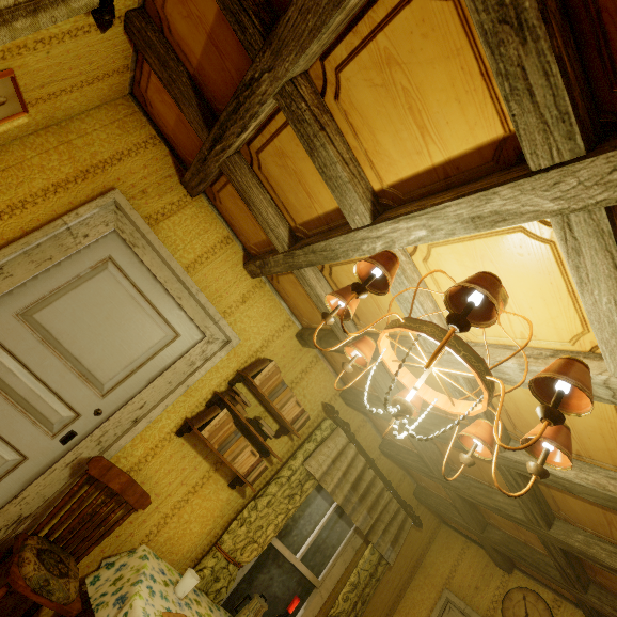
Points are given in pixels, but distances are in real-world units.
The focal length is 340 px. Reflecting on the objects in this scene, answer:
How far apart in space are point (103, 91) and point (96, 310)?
1.56 meters

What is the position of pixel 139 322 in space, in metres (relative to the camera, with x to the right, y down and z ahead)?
(-1.32, 0.11, 2.72)

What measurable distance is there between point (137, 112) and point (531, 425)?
349 centimetres

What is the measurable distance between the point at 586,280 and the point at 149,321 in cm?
274

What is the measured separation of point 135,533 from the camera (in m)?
2.68

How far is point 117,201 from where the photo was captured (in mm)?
2550

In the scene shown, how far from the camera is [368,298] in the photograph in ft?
7.36

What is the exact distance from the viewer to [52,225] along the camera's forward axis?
2357 millimetres

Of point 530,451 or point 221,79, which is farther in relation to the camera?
point 221,79

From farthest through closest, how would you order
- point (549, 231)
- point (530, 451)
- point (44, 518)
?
point (44, 518) → point (530, 451) → point (549, 231)

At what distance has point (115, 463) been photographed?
2.61 metres

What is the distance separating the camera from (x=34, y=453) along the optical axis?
7.91ft

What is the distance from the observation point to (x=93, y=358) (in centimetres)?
257

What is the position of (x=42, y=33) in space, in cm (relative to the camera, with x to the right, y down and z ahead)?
(-129, -133, 164)

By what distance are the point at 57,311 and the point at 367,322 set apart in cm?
220

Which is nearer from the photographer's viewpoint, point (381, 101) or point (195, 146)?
point (381, 101)

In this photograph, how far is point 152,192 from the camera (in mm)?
2715

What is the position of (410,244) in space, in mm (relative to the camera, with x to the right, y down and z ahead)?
(454, -283, 1493)

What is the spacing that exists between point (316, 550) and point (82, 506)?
2.24m

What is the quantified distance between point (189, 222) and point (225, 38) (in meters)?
1.50

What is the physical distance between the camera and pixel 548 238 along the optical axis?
1.18 m

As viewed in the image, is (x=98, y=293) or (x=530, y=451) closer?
(x=530, y=451)

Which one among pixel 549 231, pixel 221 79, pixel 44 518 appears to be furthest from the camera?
pixel 44 518
